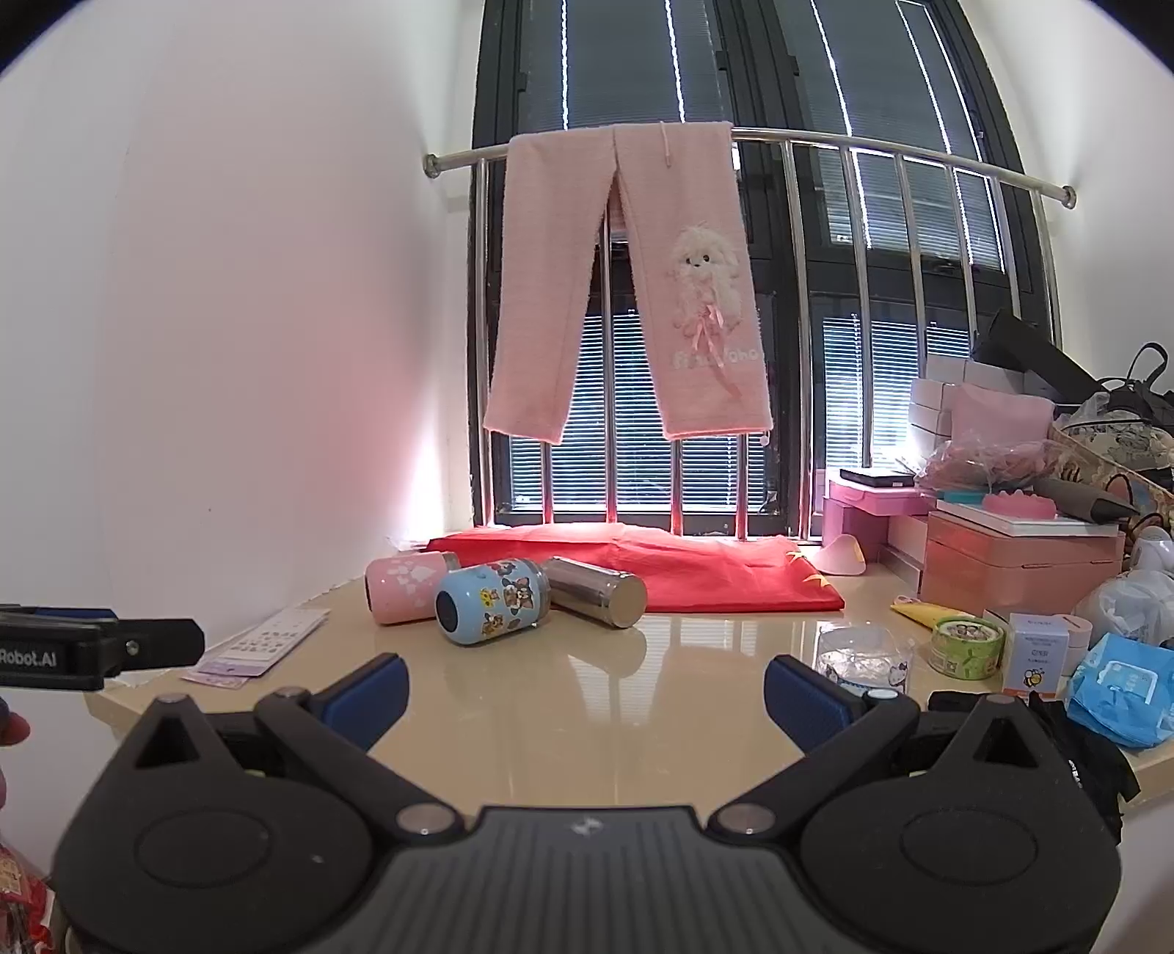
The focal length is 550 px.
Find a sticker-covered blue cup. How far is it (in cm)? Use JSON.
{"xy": [486, 601], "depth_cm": 56.5}
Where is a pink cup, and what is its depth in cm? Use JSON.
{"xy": [401, 584], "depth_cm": 62.6}
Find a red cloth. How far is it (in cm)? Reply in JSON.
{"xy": [690, 574], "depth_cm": 80.5}
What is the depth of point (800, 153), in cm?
96.5
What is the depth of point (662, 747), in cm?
38.2
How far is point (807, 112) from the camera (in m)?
0.970
